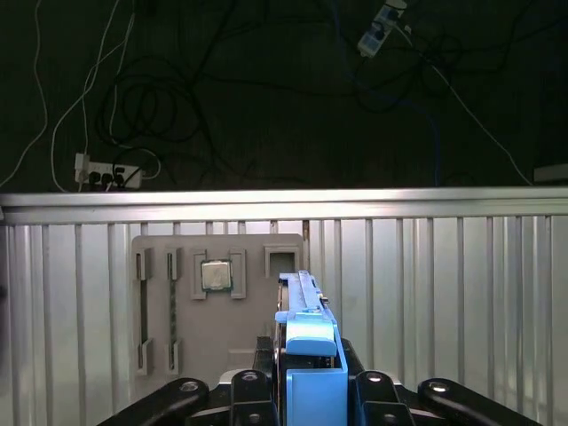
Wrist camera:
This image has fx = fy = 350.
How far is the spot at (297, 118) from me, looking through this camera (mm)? The spot at (297, 118) sits about 1278 mm away.
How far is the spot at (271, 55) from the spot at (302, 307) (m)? The distance is about 1.277 m.
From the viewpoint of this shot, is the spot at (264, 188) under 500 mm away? no
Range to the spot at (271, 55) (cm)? The camera is 126.7 cm from the spot at (271, 55).
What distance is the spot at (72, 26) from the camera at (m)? I'd say 1.239 m.
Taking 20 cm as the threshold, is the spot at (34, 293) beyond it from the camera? yes
